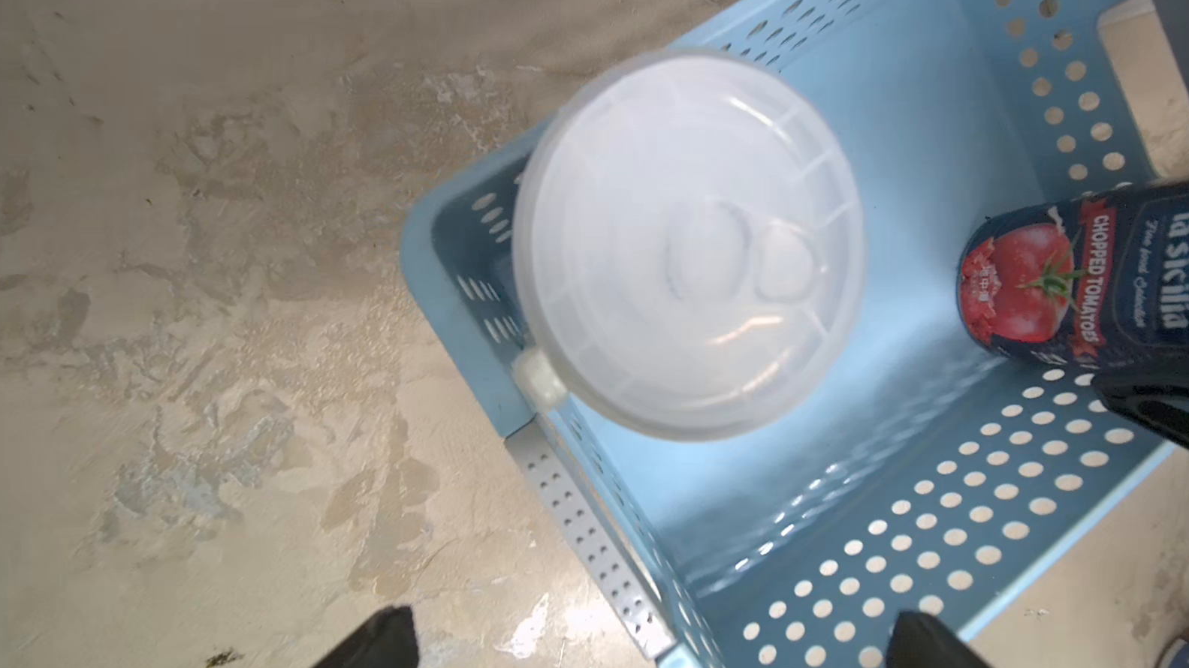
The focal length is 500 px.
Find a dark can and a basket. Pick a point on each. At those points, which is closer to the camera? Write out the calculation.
Dark can: at (1114, 278), depth ≈ 19.7 cm
Basket: at (918, 490), depth ≈ 24.5 cm
Depths: 19.7 < 24.5
Answer: dark can
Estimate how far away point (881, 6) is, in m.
0.244
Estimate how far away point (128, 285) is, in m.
0.192
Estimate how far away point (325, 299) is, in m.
0.206
